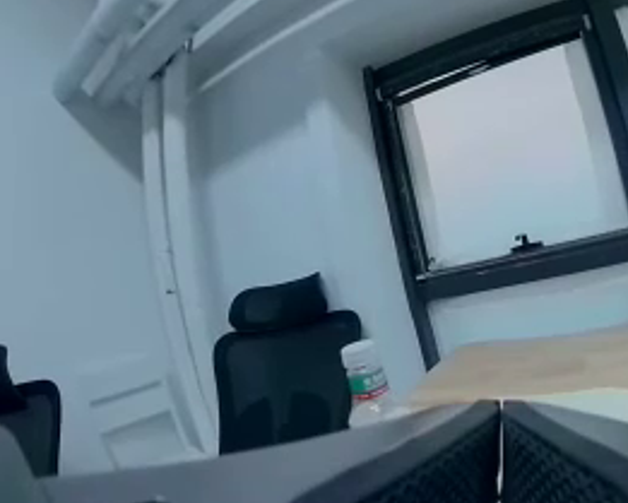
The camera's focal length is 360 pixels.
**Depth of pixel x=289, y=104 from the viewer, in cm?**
Close to 128.6 cm.

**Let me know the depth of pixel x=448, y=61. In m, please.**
1.151 m, roughly.

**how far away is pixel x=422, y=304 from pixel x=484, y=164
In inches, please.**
My estimate is 22.2 in.

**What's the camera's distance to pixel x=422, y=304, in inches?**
About 51.5 in.

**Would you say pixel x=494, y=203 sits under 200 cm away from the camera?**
Yes.

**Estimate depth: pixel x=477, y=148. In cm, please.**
That's 115.3 cm.

